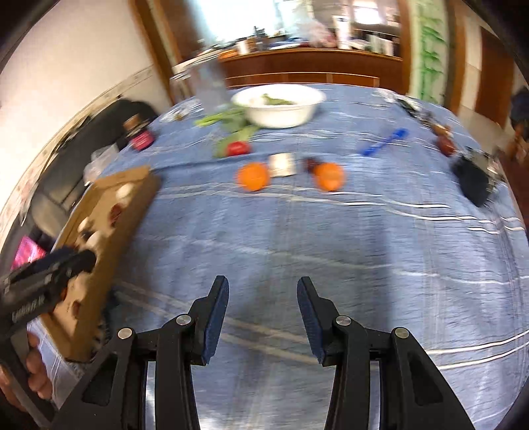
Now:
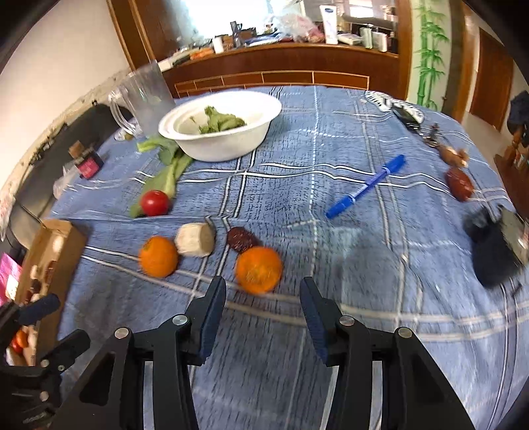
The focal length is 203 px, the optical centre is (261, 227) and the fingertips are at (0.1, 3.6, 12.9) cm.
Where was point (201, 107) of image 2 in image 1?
[258, 93]
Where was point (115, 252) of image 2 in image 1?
[201, 184]
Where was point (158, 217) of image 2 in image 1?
[245, 155]
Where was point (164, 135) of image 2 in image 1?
[241, 104]
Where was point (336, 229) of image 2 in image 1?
[369, 158]
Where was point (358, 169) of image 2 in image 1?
[375, 135]
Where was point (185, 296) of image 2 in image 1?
[281, 198]
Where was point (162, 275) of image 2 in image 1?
[260, 186]
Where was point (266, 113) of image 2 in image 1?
[310, 98]
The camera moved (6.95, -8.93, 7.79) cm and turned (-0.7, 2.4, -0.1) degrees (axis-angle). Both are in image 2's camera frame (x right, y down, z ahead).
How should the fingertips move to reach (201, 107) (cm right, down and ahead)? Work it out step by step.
Match in image 1: (258, 93)
Lens distortion: too large to triangulate
Depth ≈ 25.0 cm
Right of the camera ≈ -8.7 cm
Down from the camera ≈ -17.6 cm
From the fingertips = (right, down, depth) - fingertips = (-8.7, -17.6, 25.0) - (0.1, 3.6, 12.9) = (-8.8, -21.2, 12.1) cm
Would the fingertips close on that exact spot? no
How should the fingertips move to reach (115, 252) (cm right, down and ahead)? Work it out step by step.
Match in image 1: (201, 184)
Lens distortion: too large to triangulate
Depth ≈ 18.5 cm
Right of the camera ≈ -16.4 cm
Down from the camera ≈ 2.8 cm
From the fingertips = (right, down, depth) - fingertips = (-16.4, 2.8, 18.5) - (0.1, 3.6, 12.9) = (-16.5, -0.8, 5.6) cm
Would the fingertips close on that exact spot? no
